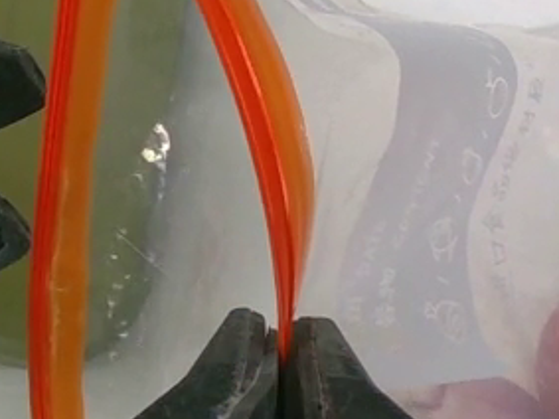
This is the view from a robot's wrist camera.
nearer item, point (113, 340) vs point (548, 295): point (548, 295)
farther from lens, point (220, 283) or point (494, 410): point (220, 283)
camera-to-point (530, 257) distance (cm): 37.4
